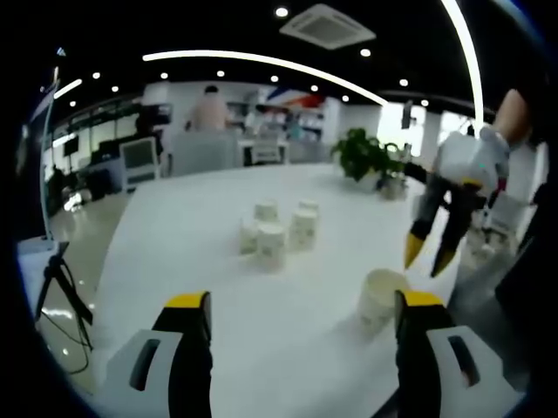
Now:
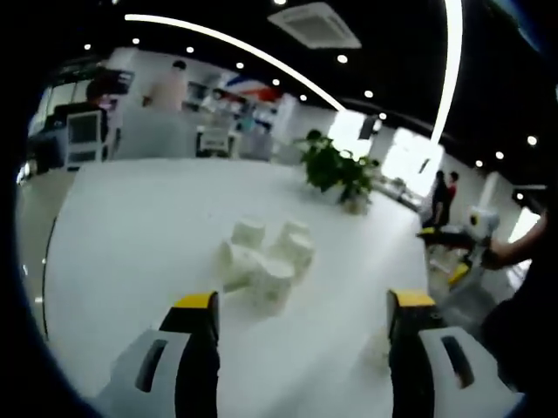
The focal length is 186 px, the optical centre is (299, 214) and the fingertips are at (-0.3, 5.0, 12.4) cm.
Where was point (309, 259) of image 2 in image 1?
[313, 228]
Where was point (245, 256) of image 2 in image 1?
[252, 225]
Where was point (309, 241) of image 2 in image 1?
[313, 213]
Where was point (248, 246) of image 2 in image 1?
[258, 220]
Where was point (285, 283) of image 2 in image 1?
[276, 241]
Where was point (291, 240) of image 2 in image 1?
[296, 214]
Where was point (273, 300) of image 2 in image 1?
[269, 257]
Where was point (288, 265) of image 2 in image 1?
[280, 226]
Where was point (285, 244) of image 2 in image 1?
[292, 217]
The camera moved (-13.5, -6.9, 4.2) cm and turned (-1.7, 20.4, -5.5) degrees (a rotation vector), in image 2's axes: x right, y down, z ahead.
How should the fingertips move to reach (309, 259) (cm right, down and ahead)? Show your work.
In image 1: (313, 228)
Lens distortion: small
Without the rotation = (313, 228) rotated by (1.7, -20.4, 5.5) degrees = (244, 221)
Disparity in x = 244 - 309 = -65 px
Pixels from centre = 244 - 299 = -55 px
Depth = (focal length * move right - pixels from centre * move ahead) / disparity = (186 * (-13.5) - (-55) * 4.2) / (-65) = (-2511 - (-231)) / (-65) = -2280 / (-65) = 35.1 cm
Right of the camera ≈ 2.1 cm
Down from the camera ≈ 8.7 cm
Offset = (right, down, depth) - fingertips = (2.1, 8.7, 35.1) - (-0.3, 5.0, 12.4) = (2.4, 3.7, 22.7) cm
Would closing now pinch that exact spot? no
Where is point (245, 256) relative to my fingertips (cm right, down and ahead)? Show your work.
In image 1: (252, 225)
Lens distortion: small
Without the rotation = (252, 225) rotated by (1.7, -20.4, 5.5) degrees = (170, 212)
Disparity in x = 170 - 245 = -75 px
Pixels from centre = 170 - 299 = -129 px
Depth = (focal length * move right - pixels from centre * move ahead) / disparity = (186 * (-13.5) - (-129) * 4.2) / (-75) = (-2511 - (-541.8)) / (-75) = -1969.2 / (-75) = 26.3 cm
Right of the camera ≈ -8.0 cm
Down from the camera ≈ 6.2 cm
Offset = (right, down, depth) - fingertips = (-8.0, 6.2, 26.3) - (-0.3, 5.0, 12.4) = (-7.7, 1.2, 13.9) cm
Would closing now pinch that exact spot? no
